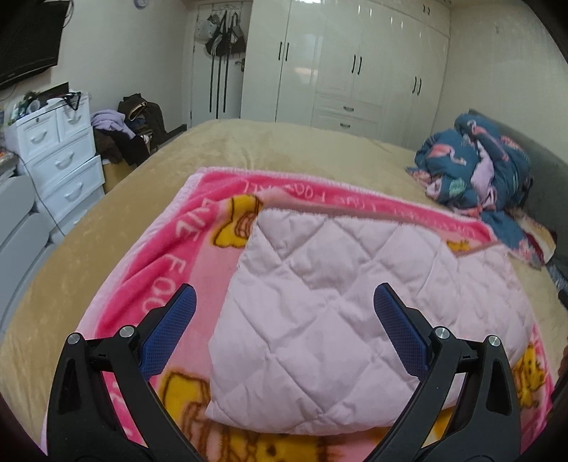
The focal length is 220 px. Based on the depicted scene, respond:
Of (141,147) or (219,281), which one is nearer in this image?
(219,281)

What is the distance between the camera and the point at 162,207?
0.470 metres

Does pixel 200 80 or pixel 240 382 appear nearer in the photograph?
pixel 240 382

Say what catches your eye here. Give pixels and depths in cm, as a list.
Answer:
- tan bed (277, 146): 95.8 cm
- pale pink quilted padded garment (330, 313): 20.0 cm

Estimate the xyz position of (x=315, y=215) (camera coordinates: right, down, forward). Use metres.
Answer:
(0.039, -0.013, 0.265)

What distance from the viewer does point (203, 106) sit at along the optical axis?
8.706 feet

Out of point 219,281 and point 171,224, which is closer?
point 219,281

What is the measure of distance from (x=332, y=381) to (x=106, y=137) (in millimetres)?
1556

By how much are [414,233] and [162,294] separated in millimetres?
367

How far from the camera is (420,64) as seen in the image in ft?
5.483

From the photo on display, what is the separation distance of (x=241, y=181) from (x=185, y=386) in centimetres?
48.7

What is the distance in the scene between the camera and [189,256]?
0.356 meters

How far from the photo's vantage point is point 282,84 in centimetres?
200.8

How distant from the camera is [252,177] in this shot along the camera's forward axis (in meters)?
0.597

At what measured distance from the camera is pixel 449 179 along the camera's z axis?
2.292 ft

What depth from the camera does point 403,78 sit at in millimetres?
1832

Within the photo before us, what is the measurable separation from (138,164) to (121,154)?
18.5 cm

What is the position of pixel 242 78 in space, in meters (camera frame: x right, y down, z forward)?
(-0.553, -1.969, 2.404)
